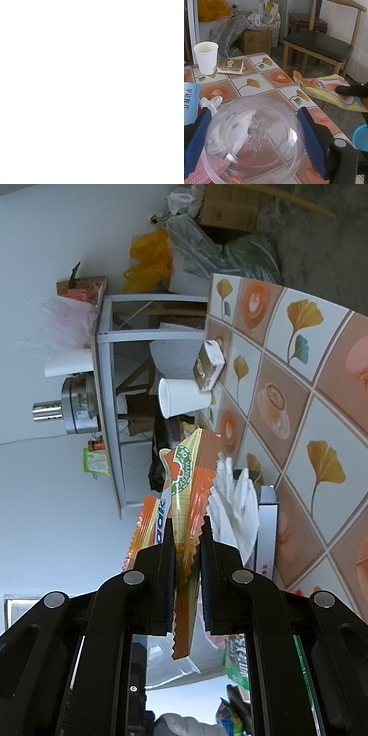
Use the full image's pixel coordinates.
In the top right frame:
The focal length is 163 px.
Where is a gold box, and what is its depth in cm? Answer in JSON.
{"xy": [230, 66], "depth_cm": 47.2}
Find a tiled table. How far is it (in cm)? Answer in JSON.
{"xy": [252, 80], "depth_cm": 45.8}
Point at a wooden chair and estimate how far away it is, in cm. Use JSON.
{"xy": [320, 43], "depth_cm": 92.1}
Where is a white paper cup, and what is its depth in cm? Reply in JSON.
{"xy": [206, 57], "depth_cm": 43.6}
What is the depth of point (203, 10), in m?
1.555
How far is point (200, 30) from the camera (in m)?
1.535
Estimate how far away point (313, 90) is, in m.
0.176
